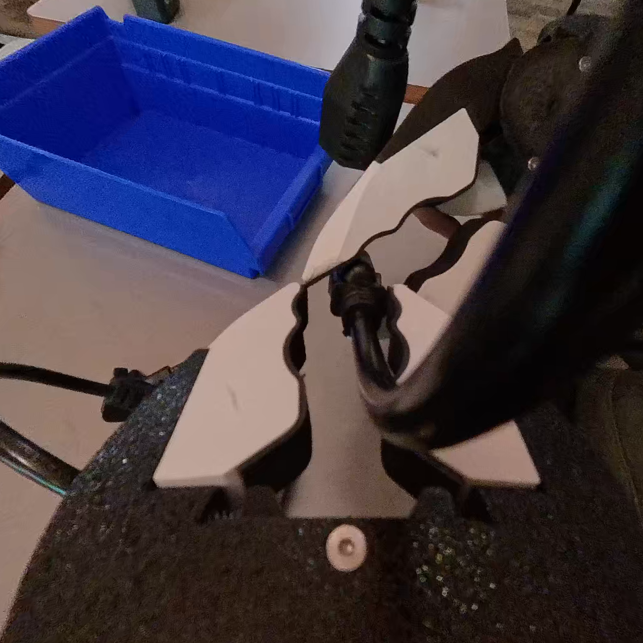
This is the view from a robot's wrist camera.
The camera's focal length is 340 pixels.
For this image, is the spot at 355,175 less than 300 millimetres away from the camera? (yes/no)

no

Need depth of the spot at 348,319 from the camera. Don't use digits.

one hundred twenty-four millimetres

What's the length of the vector from the spot at 355,175 to the spot at 428,53? Don't use digits.

three hundred five millimetres

distance camera the spot at 428,53
Don't use digits.

five hundred thirty millimetres

